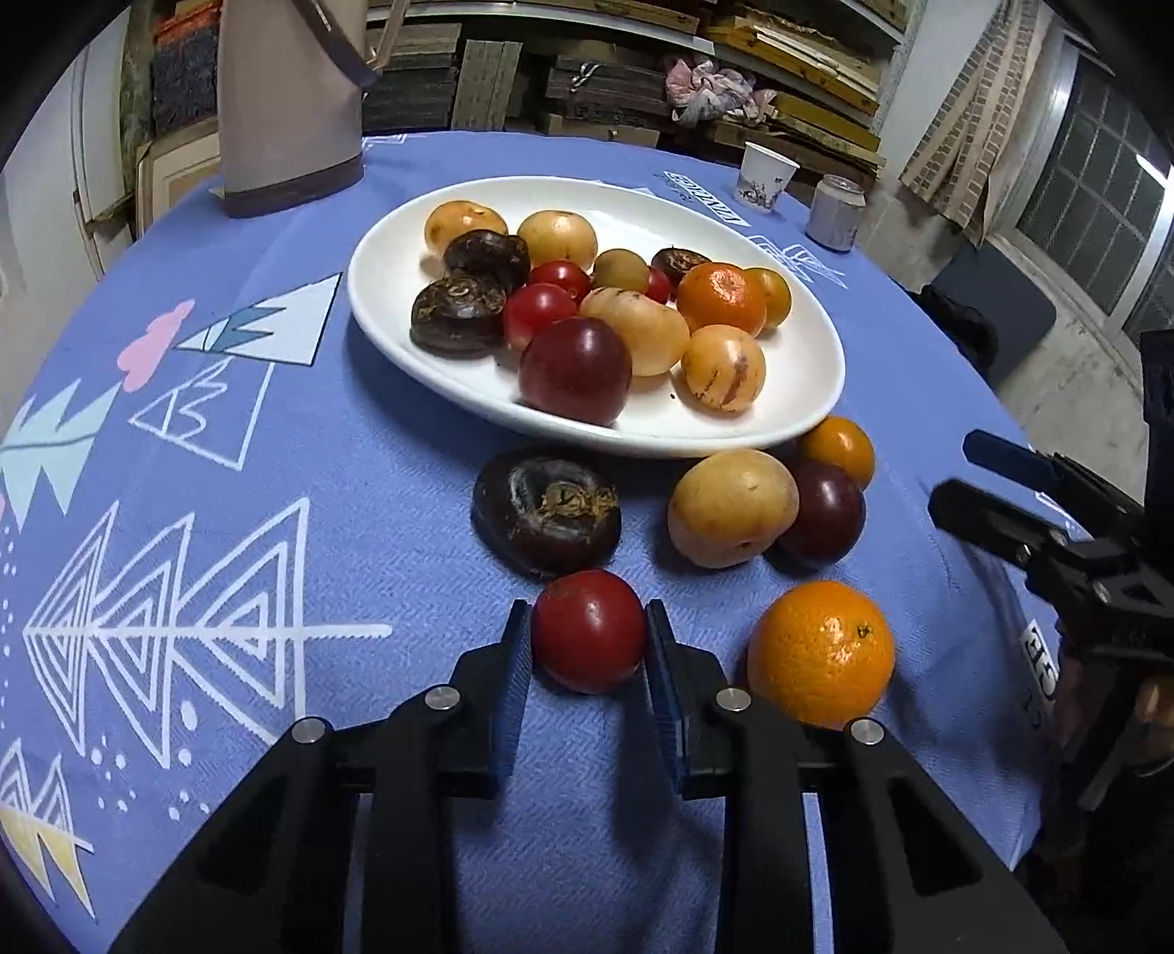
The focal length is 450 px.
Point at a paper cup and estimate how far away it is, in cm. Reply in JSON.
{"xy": [764, 177], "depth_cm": 41.2}
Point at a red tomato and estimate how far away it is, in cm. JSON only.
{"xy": [588, 630], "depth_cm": 10.7}
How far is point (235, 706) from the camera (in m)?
0.093
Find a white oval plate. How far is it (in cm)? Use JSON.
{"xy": [658, 422], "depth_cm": 17.9}
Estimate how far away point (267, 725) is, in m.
0.093
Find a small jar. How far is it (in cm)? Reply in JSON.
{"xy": [837, 207], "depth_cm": 38.7}
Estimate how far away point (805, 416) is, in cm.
16.1
